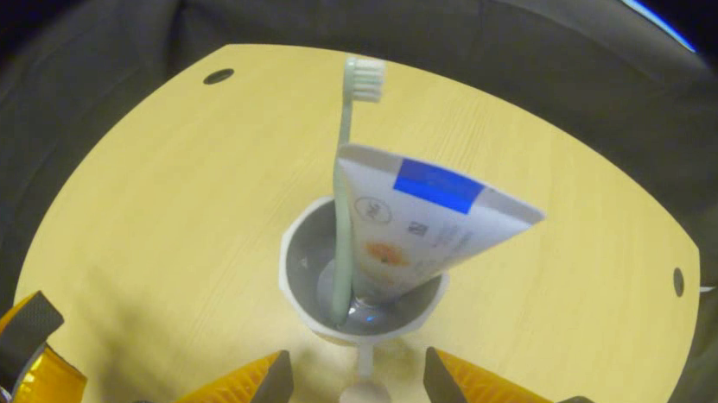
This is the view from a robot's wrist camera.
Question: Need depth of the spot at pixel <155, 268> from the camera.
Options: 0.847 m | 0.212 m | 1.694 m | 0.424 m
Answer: 0.212 m

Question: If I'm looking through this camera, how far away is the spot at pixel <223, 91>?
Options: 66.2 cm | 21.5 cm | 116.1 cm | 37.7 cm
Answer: 37.7 cm

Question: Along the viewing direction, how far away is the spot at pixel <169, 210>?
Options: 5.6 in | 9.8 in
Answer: 9.8 in

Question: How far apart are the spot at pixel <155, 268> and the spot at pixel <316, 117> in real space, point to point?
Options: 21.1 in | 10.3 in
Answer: 10.3 in

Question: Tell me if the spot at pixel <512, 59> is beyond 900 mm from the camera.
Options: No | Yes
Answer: No

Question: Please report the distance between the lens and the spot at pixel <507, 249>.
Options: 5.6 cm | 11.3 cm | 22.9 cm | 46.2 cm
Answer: 22.9 cm

